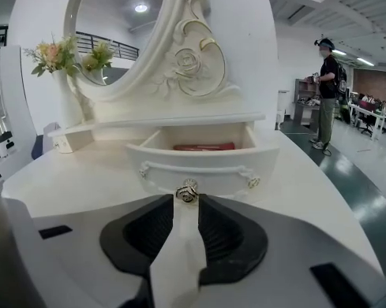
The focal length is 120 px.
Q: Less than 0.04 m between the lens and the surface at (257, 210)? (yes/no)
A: No.
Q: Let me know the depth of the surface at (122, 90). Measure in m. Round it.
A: 0.26 m.
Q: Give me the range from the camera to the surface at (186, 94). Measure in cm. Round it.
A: 26 cm from the camera.
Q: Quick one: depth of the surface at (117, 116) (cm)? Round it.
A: I'd say 33 cm.
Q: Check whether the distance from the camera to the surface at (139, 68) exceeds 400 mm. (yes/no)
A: No.
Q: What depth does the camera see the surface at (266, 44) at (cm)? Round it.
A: Approximately 19 cm.
